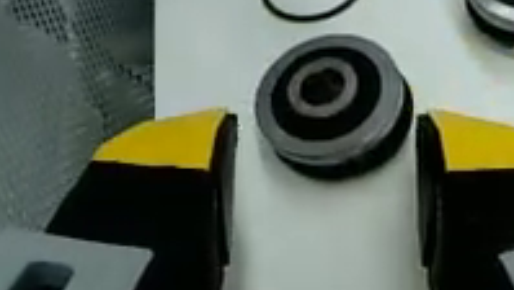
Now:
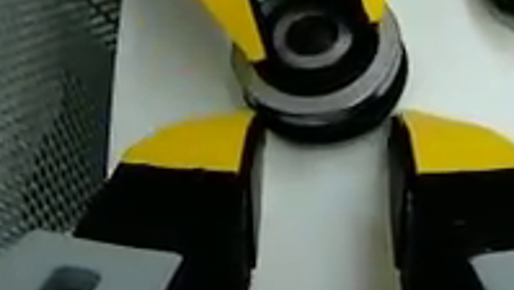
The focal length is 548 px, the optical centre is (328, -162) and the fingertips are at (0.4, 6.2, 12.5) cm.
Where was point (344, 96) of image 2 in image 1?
[356, 135]
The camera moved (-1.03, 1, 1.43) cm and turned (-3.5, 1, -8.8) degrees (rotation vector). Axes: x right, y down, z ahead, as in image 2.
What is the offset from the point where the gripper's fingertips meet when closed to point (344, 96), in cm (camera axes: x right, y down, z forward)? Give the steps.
Match in image 1: (356, 135)
Lens distortion: too large to triangulate
Depth ≈ 11.4 cm
Right of the camera ≈ 0.4 cm
Down from the camera ≈ 5.8 cm
Offset = (right, down, depth) - fingertips = (0.4, 5.8, 11.4) - (0.4, 6.2, 12.5) = (0.0, -0.4, -1.1) cm
Between the fingers? yes
